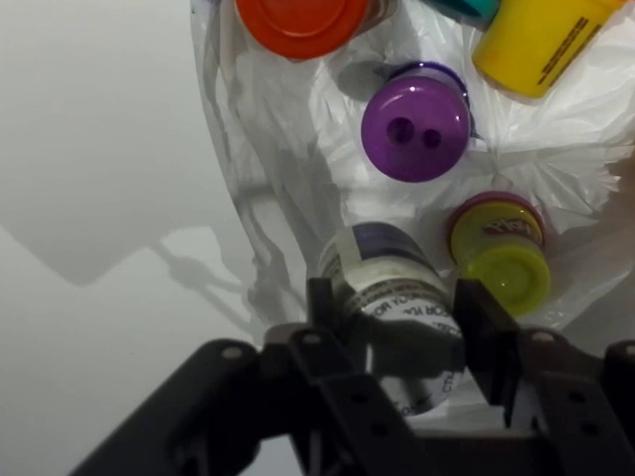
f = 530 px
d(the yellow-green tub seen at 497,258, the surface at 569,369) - 12.9 centimetres
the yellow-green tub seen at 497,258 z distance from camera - 23.9 centimetres
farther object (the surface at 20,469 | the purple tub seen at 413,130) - the surface at 20,469
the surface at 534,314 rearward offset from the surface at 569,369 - 14.7 centimetres
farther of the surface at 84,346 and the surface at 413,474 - the surface at 84,346
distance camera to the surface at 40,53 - 30.5 centimetres
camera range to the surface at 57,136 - 32.6 centimetres
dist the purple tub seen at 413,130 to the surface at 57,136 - 22.6 centimetres
